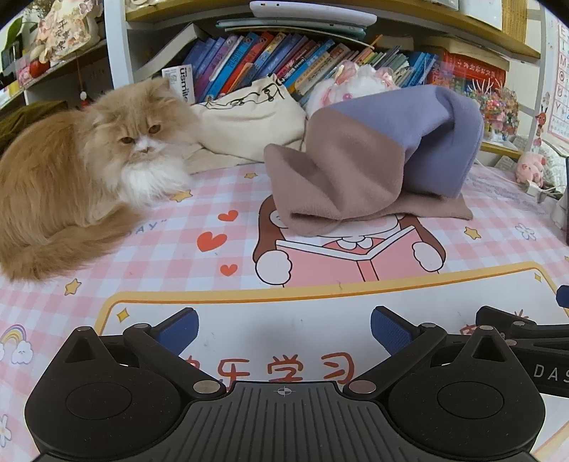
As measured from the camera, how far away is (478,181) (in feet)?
1.295

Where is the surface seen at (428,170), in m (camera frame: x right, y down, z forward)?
(0.176, -0.093, 0.286)

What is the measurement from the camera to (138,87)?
27.5cm

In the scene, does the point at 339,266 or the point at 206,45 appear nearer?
the point at 339,266

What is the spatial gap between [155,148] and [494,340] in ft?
1.288

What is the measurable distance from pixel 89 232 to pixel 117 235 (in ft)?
0.127

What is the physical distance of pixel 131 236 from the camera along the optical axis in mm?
292

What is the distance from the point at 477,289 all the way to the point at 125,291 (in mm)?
351

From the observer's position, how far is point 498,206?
331mm

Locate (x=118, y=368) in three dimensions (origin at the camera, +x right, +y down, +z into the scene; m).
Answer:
(-0.047, 0.034, 0.058)

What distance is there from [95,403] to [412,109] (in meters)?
0.339

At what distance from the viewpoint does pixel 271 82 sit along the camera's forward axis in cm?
44.6

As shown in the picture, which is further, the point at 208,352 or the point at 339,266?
the point at 339,266

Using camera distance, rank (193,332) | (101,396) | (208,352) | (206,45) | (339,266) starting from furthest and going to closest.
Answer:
(206,45)
(339,266)
(208,352)
(193,332)
(101,396)

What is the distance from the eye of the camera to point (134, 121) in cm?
28.1

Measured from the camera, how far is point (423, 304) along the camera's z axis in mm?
208

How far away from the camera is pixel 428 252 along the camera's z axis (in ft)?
0.848
